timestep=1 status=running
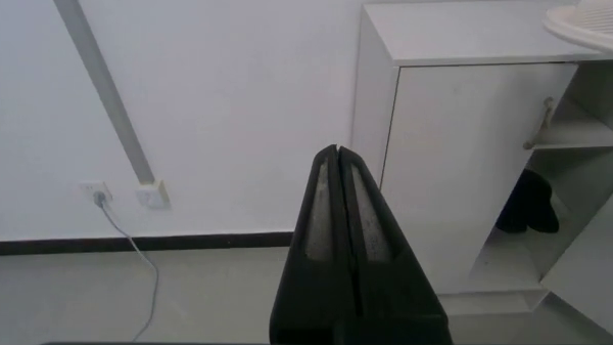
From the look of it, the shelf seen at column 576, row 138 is 73.0 centimetres from the camera.
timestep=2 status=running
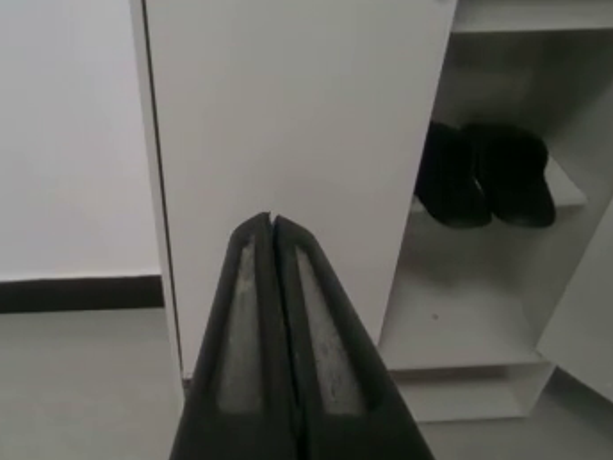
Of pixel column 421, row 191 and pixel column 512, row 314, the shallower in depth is pixel column 421, row 191.
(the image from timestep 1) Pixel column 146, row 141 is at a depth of 96.9 centimetres.
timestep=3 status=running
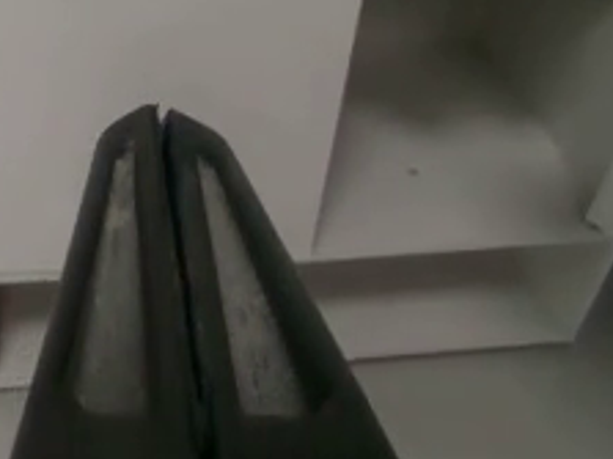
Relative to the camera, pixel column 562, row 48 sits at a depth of 93.2 centimetres.
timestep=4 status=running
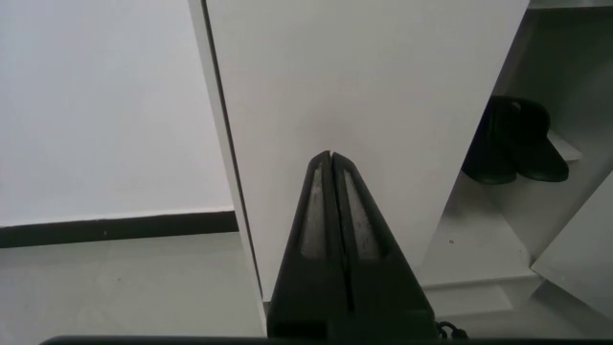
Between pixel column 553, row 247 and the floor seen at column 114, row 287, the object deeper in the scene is the floor seen at column 114, row 287.
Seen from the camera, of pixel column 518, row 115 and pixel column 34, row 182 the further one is pixel column 34, row 182.
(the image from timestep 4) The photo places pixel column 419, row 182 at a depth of 40.2 centimetres.
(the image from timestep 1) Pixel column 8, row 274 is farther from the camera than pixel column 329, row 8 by 48.1 centimetres.
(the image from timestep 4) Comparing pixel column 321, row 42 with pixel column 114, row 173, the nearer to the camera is pixel column 321, row 42.
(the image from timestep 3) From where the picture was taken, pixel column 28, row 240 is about 69.8 centimetres away.
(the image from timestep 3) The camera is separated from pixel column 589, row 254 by 92.5 centimetres.
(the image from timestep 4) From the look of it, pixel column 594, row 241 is 50.7 centimetres from the camera.
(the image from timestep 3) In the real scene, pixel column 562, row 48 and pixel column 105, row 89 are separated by 49.7 centimetres, point to point.
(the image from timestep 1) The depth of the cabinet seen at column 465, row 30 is 59.2 centimetres.
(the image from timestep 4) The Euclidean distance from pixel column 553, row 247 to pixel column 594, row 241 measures 6.4 centimetres.
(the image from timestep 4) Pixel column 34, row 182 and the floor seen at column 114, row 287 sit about 31.4 centimetres from each other.
